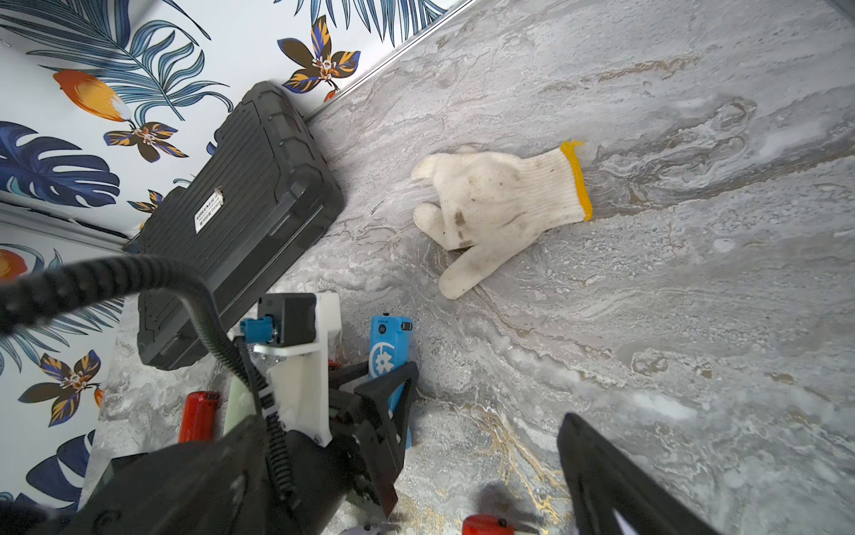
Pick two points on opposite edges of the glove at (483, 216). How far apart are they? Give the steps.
True size ≈ 15.9 cm
Edge pixels: (423, 231), (586, 193)
Size in the image = √((586 - 423)² + (231 - 193)²) = 167 px
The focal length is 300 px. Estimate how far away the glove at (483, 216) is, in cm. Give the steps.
Depth = focal length · true size / size in the image = 300 · 15.9 / 167 = 28.6 cm
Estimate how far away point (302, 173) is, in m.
0.36
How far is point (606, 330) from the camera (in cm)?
23.4
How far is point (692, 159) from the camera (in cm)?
24.0
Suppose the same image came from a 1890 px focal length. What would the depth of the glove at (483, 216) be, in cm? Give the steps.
Depth = focal length · true size / size in the image = 1890 · 15.9 / 167 = 179.9 cm
